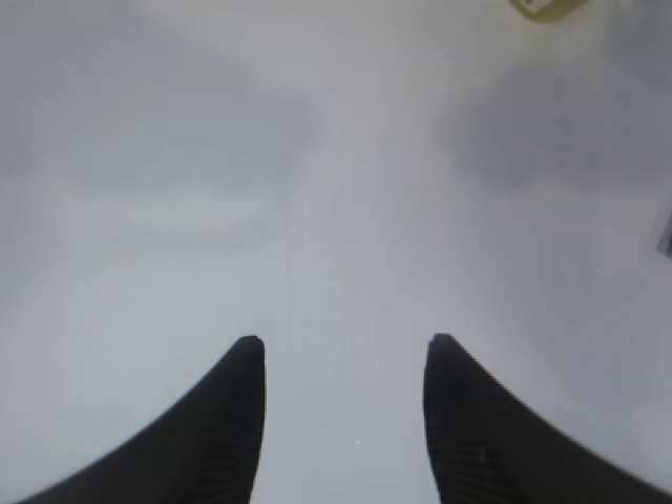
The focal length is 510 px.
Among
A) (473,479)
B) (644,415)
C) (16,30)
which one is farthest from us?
(644,415)

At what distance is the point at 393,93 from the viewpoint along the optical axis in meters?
0.254

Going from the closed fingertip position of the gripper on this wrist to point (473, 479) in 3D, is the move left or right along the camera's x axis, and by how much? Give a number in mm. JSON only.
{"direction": "right", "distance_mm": 20}

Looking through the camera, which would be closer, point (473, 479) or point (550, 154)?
point (473, 479)

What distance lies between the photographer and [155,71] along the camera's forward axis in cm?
24.7

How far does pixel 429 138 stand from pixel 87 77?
16.7 cm

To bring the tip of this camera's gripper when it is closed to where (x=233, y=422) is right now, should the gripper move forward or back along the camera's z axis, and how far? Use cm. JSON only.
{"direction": "back", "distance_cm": 3.1}

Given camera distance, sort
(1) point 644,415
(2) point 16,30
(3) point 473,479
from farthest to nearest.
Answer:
(1) point 644,415
(2) point 16,30
(3) point 473,479

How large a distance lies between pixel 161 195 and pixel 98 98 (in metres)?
0.054

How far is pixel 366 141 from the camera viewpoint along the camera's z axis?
10.08 inches

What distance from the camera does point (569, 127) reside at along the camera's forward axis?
0.854 ft

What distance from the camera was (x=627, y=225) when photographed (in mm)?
267

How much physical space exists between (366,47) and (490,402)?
20.2 cm

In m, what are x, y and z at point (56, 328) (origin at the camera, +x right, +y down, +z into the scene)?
(-0.139, 0.046, 0.258)

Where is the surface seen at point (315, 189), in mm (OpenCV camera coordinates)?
(-10, -23, 257)

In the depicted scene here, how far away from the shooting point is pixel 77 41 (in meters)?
0.244

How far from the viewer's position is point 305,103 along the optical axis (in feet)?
0.828

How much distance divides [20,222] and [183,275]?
8.1 centimetres

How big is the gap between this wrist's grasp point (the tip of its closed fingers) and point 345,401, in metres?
0.159

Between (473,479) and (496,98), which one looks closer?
(473,479)

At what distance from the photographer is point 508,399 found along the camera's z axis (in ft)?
0.295

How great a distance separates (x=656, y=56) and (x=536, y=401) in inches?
7.31

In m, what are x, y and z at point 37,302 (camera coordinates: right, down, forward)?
(-0.147, 0.033, 0.256)

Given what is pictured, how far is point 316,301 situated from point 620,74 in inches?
7.45

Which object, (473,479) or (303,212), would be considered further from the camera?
(303,212)

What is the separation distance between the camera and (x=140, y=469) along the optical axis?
0.068 metres

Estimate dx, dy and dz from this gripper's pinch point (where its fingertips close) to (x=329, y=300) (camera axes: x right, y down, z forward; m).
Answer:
(-0.006, 0.002, 0.143)
